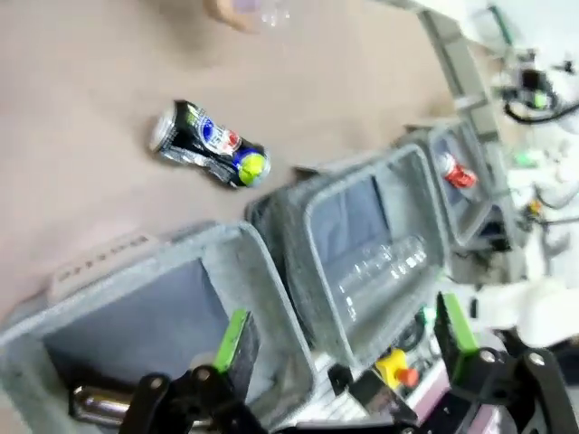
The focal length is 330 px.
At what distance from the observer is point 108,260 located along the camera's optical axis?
265mm

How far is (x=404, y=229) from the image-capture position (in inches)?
22.33

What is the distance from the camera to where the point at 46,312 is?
0.195 m

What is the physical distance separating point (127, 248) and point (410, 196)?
17.78 inches

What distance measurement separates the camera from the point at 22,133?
252 millimetres

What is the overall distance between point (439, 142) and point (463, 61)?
4.086ft

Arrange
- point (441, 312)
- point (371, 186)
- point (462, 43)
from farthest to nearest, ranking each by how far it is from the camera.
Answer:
1. point (462, 43)
2. point (371, 186)
3. point (441, 312)

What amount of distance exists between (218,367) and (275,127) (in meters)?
0.384

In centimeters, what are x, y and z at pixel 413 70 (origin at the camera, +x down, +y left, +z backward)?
(-37.6, -30.8, -71.6)

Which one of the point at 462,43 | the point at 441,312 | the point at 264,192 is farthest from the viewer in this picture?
the point at 462,43

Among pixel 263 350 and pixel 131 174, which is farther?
pixel 263 350

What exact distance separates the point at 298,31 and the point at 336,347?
494 millimetres

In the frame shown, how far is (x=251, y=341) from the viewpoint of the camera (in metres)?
0.143

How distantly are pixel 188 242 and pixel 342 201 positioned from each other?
11.13 inches

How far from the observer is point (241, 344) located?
0.425 feet

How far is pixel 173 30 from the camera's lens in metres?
0.362

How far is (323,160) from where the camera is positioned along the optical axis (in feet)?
1.622

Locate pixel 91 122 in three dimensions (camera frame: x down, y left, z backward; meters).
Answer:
(-0.109, 0.216, -0.300)

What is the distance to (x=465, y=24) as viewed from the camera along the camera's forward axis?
4.895ft

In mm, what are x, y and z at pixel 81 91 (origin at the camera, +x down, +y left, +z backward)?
(-145, 232, -293)

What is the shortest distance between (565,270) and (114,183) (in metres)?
2.719

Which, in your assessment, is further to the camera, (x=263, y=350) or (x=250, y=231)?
(x=263, y=350)

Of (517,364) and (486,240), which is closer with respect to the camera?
(517,364)
